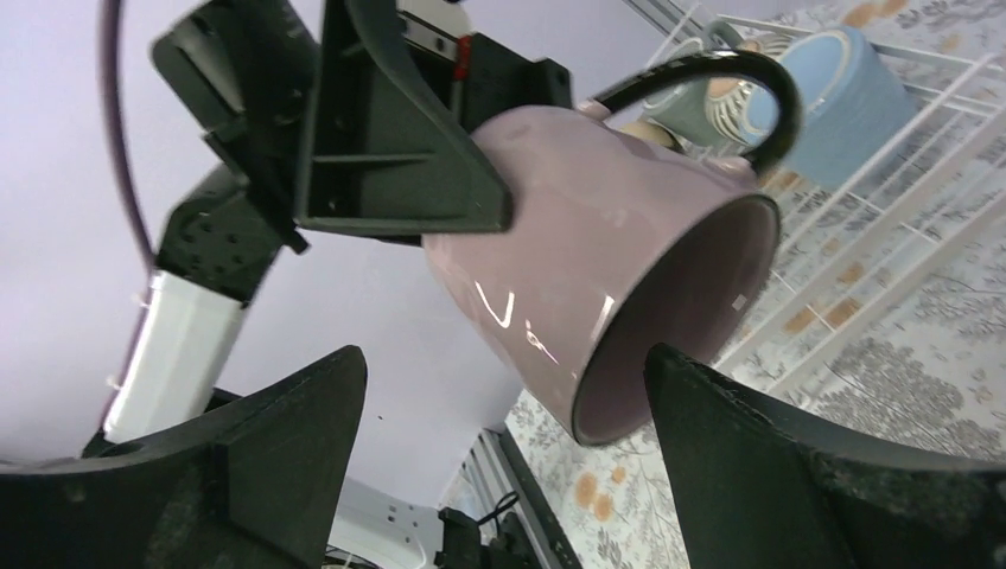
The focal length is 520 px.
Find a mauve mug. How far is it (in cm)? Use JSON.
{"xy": [626, 266], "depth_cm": 12.1}
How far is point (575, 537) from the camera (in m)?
0.576
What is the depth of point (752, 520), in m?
0.084
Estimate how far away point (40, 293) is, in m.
0.670
